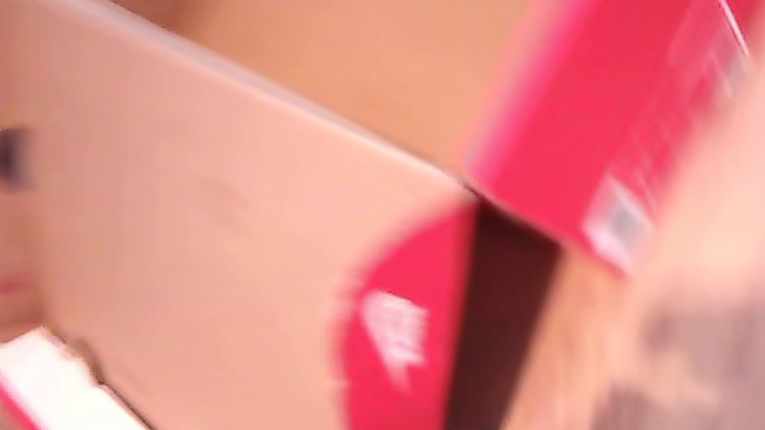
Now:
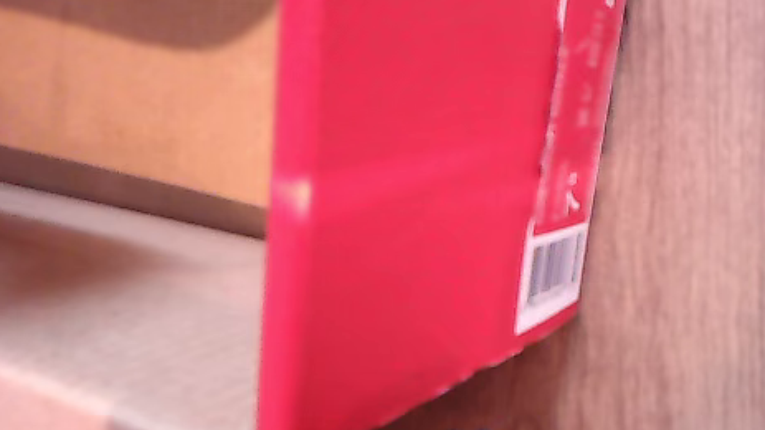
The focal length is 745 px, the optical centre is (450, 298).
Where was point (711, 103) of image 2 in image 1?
[751, 166]
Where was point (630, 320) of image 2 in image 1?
[657, 287]
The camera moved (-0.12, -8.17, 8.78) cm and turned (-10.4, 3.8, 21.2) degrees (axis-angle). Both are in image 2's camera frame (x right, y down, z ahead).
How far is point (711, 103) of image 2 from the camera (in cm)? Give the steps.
Match in image 1: (751, 166)
Lens distortion: small
Corrected for the turn = (751, 166) rotated by (10.4, -3.8, -21.2) degrees = (617, -70)
Parallax in y = -70 - 103 = -173 px
Pixels from centre = -70 - 298 = -368 px
Depth = (focal length · move down - pixels from centre · move ahead) / parallax = (745 · (-8.17) - (-368) · 8.78) / (-173) = (-6086.65 - (-3231.04)) / (-173) = -2855.61 / (-173) = 16.5 cm
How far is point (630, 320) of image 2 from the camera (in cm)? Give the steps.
Match in image 1: (657, 287)
Lens distortion: small
Corrected for the turn = (657, 287) rotated by (10.4, -3.8, -21.2) degrees = (568, 87)
Parallax in y = 87 - 320 = -233 px
Pixels from centre = 87 - 298 = -211 px
Depth = (focal length · move down - pixels from centre · move ahead) / parallax = (745 · (-8.17) - (-211) · 8.78) / (-233) = (-6086.65 - (-1852.58)) / (-233) = -4234.07 / (-233) = 18.2 cm
